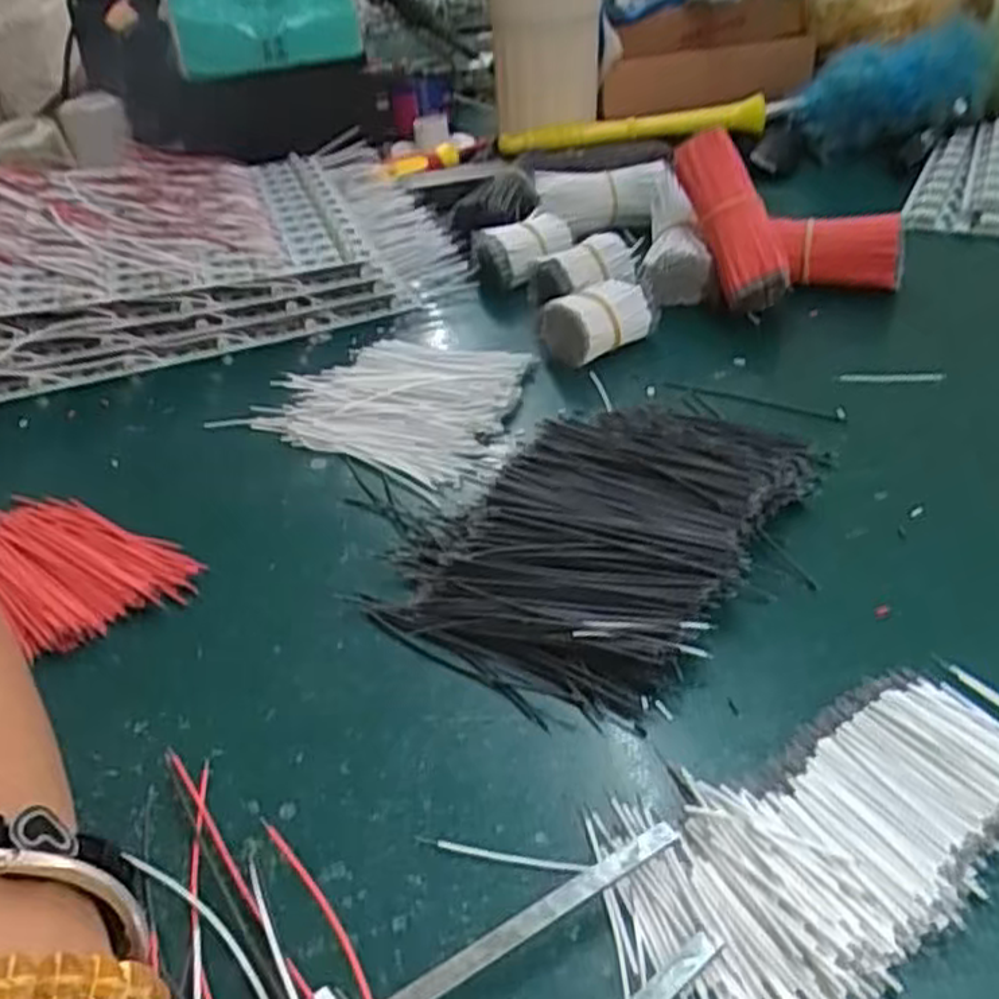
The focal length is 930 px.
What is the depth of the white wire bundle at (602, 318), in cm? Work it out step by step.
Endpoints: (542, 346), (646, 296)
Physical span ≈ 5.6 cm
Span in pixels = √((646 − 542)² + (346 − 296)²) = 115 px
Depth = focal length × physical span ÷ span in pixels = 930 × 5.6 ÷ 115 = 45.3 cm
